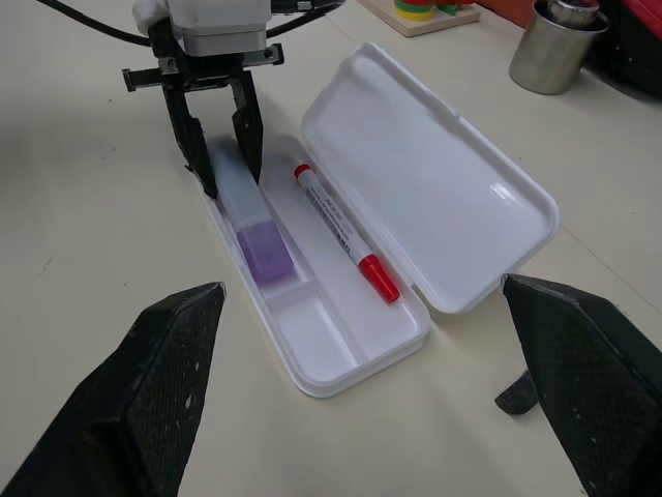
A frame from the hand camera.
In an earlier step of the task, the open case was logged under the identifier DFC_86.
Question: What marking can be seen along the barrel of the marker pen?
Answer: Small lines of dark printed text run along its white barrel.

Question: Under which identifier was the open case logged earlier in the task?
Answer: DFC_86

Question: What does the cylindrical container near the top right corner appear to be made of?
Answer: Shiny metal, possibly stainless steel

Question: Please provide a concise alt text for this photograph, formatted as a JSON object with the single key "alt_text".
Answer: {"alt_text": "A robotic gripper holds a white and purple object over an open white case that also contains a marker pen."}

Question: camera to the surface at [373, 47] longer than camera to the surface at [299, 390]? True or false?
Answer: True

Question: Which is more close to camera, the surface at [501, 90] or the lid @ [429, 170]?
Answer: The lid @ [429, 170]

